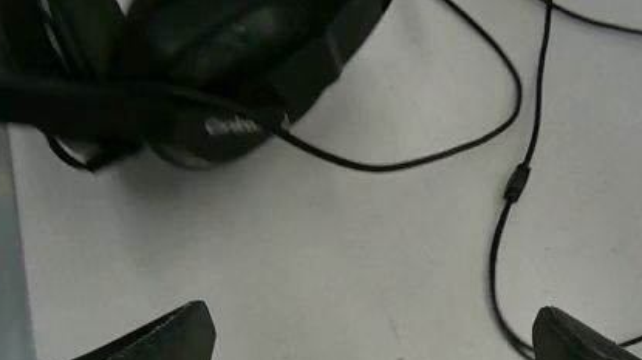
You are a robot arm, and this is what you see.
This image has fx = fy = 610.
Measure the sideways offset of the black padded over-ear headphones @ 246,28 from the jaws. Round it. 2 inches left.
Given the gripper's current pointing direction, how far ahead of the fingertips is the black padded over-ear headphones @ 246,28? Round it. 4 inches.
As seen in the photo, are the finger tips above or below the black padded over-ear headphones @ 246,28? Below.
